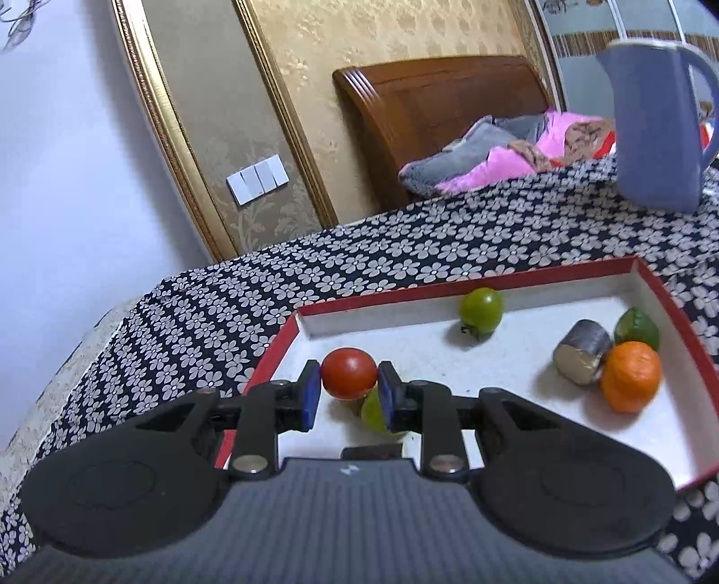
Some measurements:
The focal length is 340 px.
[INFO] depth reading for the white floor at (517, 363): 21 centimeters
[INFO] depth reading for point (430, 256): 39 centimeters
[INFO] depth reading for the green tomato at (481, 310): 24 centimeters
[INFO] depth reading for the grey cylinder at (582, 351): 16 centimeters
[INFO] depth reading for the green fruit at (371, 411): 19 centimeters
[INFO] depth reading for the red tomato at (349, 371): 13 centimeters
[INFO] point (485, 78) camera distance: 142 centimeters
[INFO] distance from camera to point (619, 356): 15 centimeters
